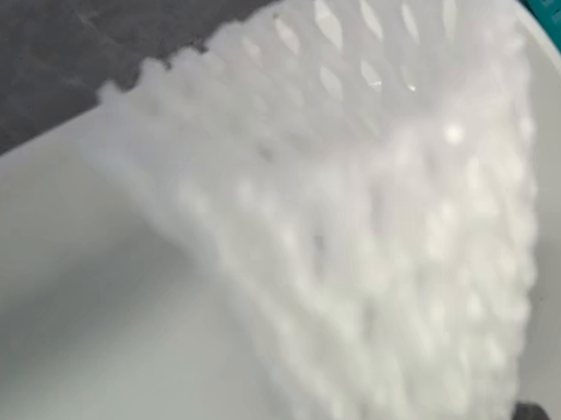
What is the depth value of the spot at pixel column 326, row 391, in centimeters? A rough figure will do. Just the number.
7

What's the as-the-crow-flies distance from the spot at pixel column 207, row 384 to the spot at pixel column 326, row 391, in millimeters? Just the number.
116

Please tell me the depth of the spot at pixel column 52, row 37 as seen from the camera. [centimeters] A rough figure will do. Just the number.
20

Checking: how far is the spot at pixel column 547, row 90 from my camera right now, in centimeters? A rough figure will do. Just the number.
17

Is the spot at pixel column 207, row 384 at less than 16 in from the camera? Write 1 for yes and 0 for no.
1

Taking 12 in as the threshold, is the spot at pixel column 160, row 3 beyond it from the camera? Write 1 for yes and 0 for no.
0

